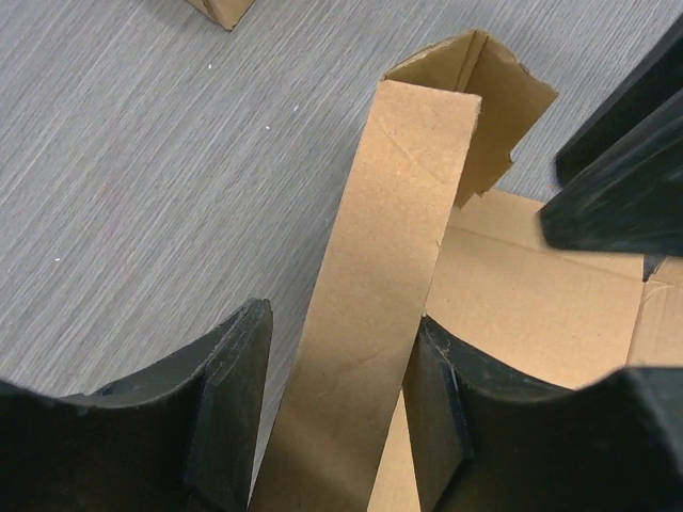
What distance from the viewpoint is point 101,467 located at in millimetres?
49

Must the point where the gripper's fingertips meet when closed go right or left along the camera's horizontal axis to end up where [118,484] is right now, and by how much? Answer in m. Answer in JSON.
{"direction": "left", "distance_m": 0.025}

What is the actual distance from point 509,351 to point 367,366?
0.16 metres

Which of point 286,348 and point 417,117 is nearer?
point 417,117

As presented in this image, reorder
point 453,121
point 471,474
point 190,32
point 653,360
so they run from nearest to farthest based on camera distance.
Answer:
1. point 471,474
2. point 453,121
3. point 653,360
4. point 190,32

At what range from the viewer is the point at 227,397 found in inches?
3.57

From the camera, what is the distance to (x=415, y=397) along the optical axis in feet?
0.37

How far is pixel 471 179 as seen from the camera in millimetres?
174

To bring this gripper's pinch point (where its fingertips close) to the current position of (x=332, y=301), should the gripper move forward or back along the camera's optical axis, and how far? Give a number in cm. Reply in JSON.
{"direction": "back", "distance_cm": 3.6}

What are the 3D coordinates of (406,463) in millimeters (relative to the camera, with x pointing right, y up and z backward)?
(35, -114, -231)

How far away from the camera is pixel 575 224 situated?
110 millimetres

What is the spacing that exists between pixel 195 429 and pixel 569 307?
0.23 meters

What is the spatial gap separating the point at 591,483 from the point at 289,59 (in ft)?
0.91

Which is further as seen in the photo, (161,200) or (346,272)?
(161,200)

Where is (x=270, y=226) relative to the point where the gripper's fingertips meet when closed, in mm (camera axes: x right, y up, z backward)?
(-40, 37, -105)

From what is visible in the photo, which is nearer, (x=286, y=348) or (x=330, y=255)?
(x=330, y=255)

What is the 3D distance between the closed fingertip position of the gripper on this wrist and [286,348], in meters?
0.10

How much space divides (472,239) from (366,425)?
0.17m

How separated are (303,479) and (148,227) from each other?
0.655 feet

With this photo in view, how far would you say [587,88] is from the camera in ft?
0.85

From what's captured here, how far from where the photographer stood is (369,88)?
26.3 centimetres

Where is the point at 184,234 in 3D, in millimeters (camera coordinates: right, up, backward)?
(-97, 15, -255)

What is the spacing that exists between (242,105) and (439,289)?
0.17 meters

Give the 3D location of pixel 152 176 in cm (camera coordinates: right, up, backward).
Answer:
(-11.9, 5.1, -26.1)

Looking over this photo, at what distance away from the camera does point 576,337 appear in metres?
0.24

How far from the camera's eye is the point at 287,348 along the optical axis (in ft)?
0.80

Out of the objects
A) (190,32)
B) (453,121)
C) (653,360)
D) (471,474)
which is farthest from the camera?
(190,32)
